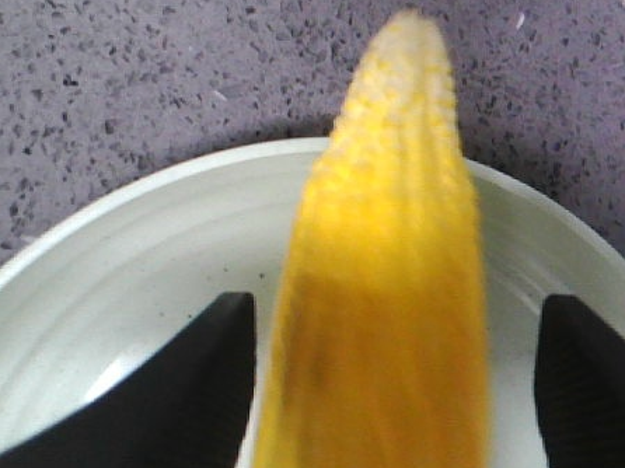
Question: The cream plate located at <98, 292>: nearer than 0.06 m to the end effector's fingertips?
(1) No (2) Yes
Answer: (1)

